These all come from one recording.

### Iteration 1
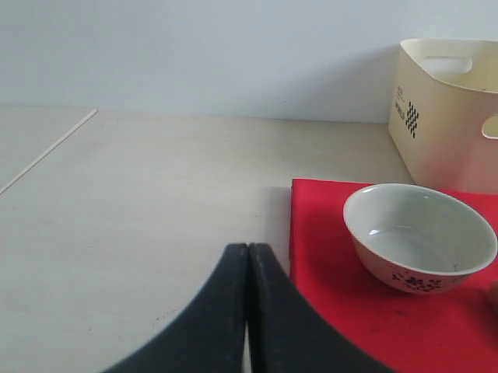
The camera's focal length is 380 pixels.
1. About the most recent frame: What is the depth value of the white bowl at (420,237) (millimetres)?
388 mm.
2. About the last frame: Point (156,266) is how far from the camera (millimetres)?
381 mm.

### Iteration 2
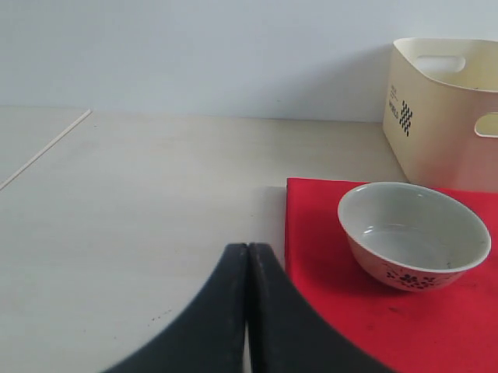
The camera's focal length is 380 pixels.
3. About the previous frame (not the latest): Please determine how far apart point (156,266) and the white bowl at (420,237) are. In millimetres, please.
265 mm.
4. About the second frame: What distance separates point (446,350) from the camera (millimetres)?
226 mm.

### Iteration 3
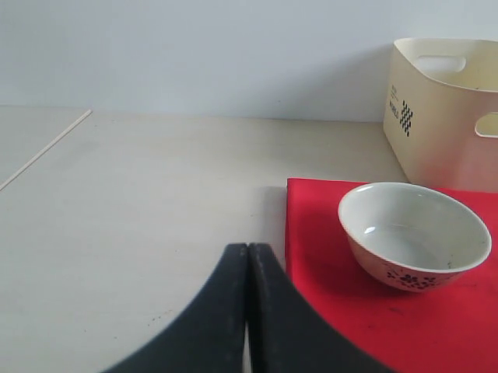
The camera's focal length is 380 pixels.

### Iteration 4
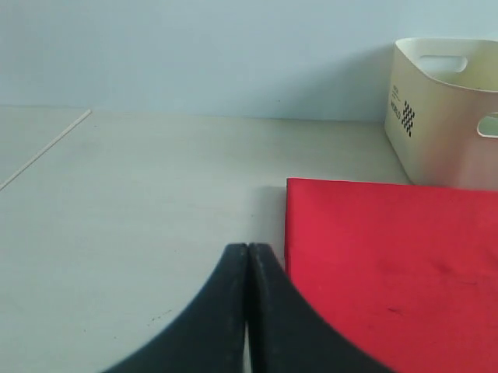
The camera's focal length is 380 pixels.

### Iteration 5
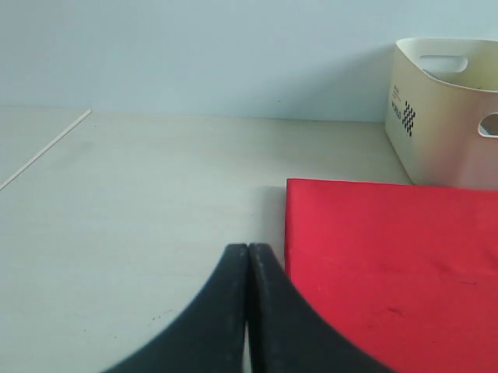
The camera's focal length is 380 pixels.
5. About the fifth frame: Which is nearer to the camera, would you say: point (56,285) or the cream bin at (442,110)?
Point (56,285).
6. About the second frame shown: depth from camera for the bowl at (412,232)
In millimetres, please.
303 mm.
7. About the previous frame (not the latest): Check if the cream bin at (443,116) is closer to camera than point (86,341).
No.
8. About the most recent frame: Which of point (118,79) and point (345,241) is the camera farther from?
Point (118,79).
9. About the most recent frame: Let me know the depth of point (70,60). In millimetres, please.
650 mm.
